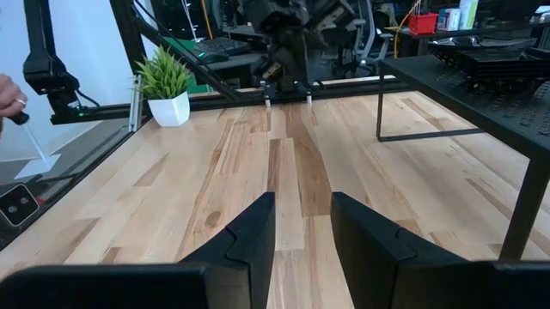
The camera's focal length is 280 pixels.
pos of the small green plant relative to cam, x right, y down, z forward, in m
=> [-0.244, -0.175, 0.581]
